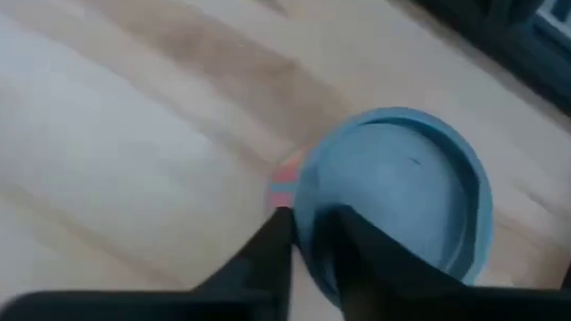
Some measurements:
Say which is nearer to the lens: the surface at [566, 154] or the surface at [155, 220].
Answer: The surface at [155, 220].
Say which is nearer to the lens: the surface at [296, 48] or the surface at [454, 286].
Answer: The surface at [454, 286].
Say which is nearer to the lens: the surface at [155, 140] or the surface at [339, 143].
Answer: The surface at [339, 143].
